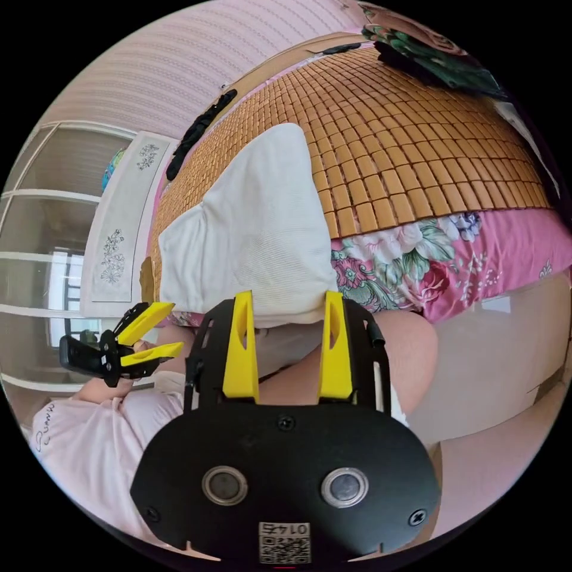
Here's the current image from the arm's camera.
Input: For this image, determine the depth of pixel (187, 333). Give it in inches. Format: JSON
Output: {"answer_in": 21.3}
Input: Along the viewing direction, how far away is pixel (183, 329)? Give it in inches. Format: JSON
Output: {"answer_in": 21.8}
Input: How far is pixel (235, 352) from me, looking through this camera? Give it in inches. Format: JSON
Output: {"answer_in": 2.9}
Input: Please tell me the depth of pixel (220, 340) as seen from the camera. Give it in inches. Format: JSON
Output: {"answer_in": 3.1}
